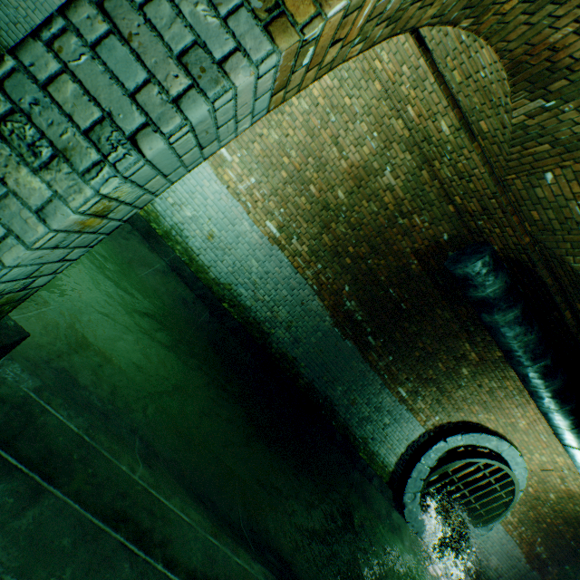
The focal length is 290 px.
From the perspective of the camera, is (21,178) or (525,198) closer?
(21,178)

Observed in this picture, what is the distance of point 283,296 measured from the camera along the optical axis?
622 cm

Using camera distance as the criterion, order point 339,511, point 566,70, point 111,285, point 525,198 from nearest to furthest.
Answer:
point 566,70 < point 525,198 < point 111,285 < point 339,511

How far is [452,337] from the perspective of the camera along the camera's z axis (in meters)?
6.46

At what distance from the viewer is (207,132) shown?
1.09 metres

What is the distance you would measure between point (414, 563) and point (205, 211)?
9.11m

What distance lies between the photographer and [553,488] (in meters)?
7.83

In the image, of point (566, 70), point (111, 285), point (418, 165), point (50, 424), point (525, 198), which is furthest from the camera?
point (418, 165)

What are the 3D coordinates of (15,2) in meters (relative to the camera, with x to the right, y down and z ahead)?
(-4.43, -4.65, 4.68)

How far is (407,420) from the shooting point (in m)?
7.27

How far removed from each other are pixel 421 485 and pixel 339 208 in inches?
280

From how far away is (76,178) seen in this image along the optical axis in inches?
35.8

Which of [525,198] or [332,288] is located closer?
[525,198]

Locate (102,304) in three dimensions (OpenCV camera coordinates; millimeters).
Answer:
(-2327, 186, 3605)

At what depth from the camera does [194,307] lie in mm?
5531

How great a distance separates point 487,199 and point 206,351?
485 centimetres

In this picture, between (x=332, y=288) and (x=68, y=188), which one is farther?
(x=332, y=288)

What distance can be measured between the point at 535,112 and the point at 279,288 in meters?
4.59

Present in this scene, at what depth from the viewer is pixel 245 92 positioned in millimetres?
1012

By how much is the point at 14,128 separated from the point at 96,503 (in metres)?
1.58

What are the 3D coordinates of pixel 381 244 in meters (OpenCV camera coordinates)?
(1.85, -0.93, 5.90)

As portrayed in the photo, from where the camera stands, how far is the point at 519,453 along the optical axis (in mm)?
7363

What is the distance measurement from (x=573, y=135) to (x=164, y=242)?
5799mm
